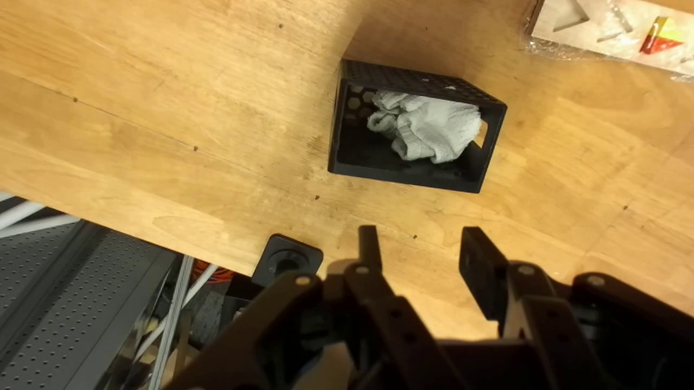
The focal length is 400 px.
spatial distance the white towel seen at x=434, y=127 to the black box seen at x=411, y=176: 0.053m.
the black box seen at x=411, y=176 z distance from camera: 0.353m.
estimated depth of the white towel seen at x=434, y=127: 0.364m.
